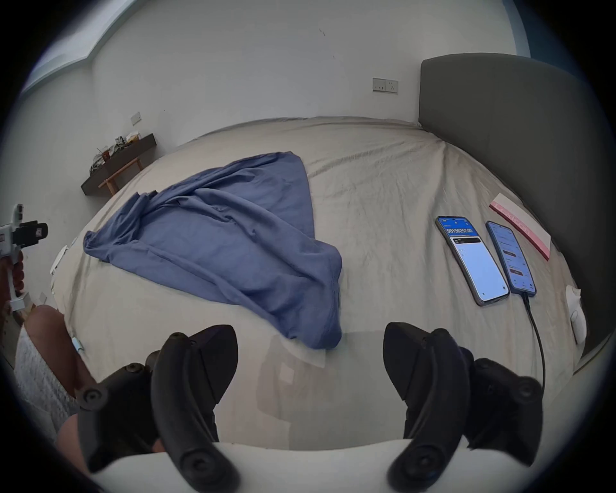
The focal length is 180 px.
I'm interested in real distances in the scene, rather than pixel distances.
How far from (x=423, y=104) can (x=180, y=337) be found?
1.420 meters

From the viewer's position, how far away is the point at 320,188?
339 mm

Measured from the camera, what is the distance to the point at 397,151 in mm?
479

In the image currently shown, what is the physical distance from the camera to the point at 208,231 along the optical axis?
0.275 metres

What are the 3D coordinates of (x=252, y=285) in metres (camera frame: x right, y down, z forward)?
(-0.061, 0.043, 0.196)

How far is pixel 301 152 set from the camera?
0.496m

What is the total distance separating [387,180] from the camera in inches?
13.76

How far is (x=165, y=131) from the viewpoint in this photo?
1.102 m

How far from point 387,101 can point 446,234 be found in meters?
1.217

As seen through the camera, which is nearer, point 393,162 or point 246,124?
point 393,162

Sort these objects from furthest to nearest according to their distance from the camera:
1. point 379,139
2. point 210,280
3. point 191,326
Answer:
point 379,139 → point 210,280 → point 191,326

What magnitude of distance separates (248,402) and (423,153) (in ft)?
2.357

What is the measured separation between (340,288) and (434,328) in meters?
0.113

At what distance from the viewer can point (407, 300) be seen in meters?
0.173

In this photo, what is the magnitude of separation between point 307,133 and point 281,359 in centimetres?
80.3

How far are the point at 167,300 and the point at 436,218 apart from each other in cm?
42.2

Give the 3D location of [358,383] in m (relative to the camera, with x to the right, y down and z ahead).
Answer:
(0.044, 0.118, 0.125)

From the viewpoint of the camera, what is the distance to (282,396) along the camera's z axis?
4.81 inches

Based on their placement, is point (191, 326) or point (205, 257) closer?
point (191, 326)

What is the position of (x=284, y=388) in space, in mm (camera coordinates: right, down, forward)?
(-20, 123, 127)

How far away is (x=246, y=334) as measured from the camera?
164mm

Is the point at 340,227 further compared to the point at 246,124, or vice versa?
the point at 246,124

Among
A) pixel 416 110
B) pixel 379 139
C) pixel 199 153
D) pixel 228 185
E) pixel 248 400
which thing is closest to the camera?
pixel 248 400
